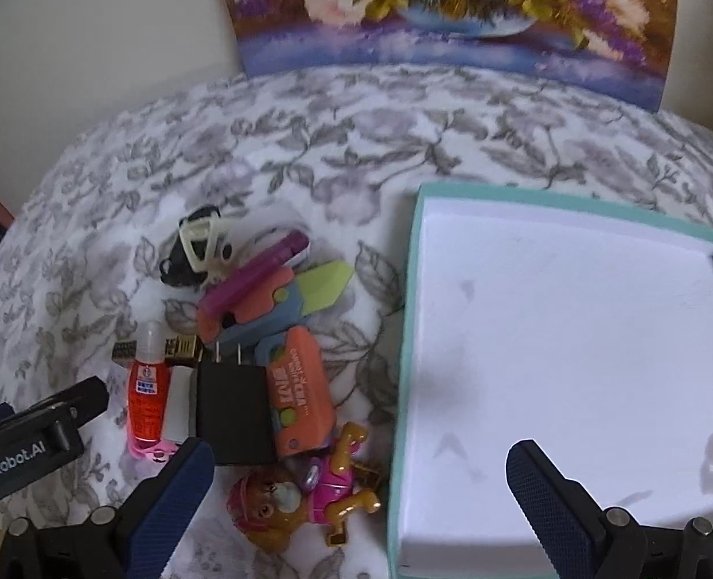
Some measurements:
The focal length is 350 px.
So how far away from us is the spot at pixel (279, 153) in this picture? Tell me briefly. I'd say 30.6 cm.
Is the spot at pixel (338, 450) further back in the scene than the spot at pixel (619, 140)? No.
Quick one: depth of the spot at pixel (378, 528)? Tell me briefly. The camera is 15.0 cm from the spot at pixel (378, 528).
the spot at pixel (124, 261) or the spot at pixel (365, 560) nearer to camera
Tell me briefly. The spot at pixel (365, 560) is closer.
